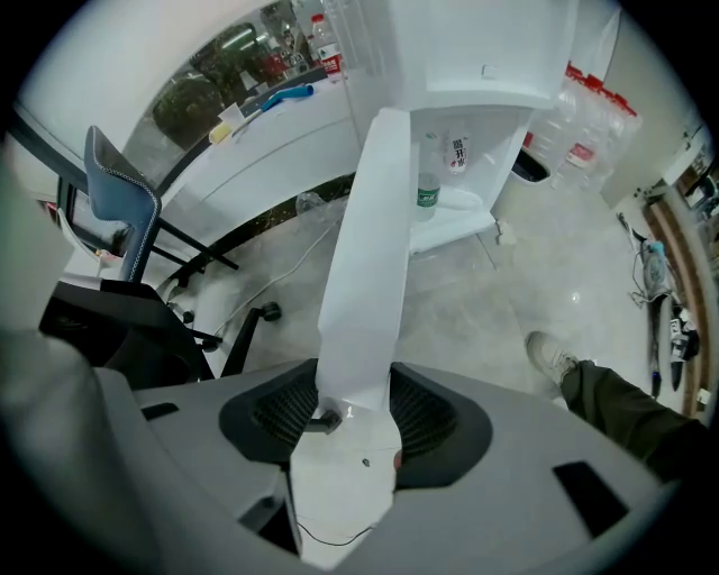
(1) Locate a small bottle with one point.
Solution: (428, 192)
